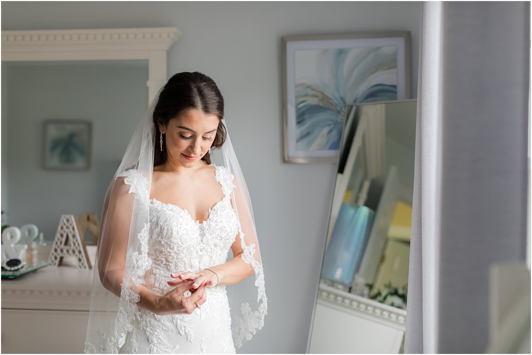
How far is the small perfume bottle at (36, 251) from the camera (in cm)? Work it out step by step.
Endpoints: (34, 241), (36, 263)
Real size ≈ 13.2 cm
Apparent size = √((36 − 34)² + (263 − 241)²) = 22 px
Focal length ≈ 380 px
Distance from the camera = focal length × real size ÷ apparent size = 380 × 13.2 ÷ 22 = 228.0 cm
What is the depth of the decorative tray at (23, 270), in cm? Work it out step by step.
Endpoints: (1, 275), (48, 264)
Real size ≈ 26.8 cm
Apparent size = √((48 − 1)² + (275 − 264)²) = 48 px
Distance from the camera = focal length × real size ÷ apparent size = 380 × 26.8 ÷ 48 = 212.2 cm
